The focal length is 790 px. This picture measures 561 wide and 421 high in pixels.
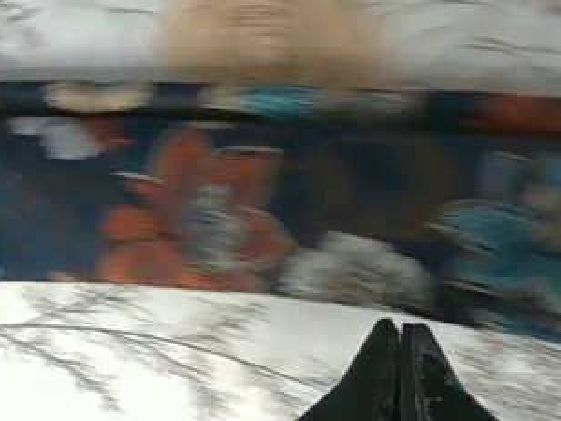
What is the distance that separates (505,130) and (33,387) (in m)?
0.12

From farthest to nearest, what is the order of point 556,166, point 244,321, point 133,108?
1. point 244,321
2. point 133,108
3. point 556,166

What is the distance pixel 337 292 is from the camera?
0.468 ft

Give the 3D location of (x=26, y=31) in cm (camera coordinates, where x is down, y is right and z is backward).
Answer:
(-3.2, -4.5, -15.4)

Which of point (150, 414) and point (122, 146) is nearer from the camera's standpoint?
point (122, 146)

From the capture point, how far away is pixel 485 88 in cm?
13.8

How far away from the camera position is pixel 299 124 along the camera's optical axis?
0.456 ft

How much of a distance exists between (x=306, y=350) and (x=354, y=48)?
66mm

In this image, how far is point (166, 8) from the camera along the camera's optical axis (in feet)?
0.48

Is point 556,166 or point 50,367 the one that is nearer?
point 556,166

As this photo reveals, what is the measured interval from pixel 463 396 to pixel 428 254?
0.04m

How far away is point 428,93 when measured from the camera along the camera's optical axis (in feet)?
0.45

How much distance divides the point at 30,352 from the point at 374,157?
0.10 m

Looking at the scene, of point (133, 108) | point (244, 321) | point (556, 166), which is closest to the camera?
point (556, 166)

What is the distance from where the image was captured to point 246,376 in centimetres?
17.5

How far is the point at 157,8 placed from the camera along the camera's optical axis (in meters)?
0.15

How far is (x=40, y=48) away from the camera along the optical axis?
15.5cm

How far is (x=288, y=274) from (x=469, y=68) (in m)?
0.05

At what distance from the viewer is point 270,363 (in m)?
0.17

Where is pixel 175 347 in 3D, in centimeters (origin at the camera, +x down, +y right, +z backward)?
(3.0, -2.2, -17.6)

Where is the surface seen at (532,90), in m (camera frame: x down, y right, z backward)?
(-0.021, 0.045, -0.135)

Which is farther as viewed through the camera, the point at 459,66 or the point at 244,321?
the point at 244,321

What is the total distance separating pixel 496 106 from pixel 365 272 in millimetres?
37
